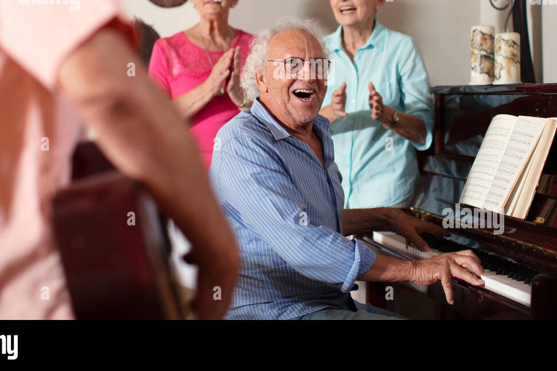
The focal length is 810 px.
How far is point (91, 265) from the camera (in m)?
1.190
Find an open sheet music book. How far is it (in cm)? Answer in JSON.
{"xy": [509, 164], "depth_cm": 239.9}
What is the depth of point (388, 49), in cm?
301.5
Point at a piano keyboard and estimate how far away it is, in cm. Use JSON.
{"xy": [489, 262], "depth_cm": 228.5}
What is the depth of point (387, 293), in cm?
269.2
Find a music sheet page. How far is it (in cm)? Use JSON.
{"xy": [513, 160], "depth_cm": 239.0}
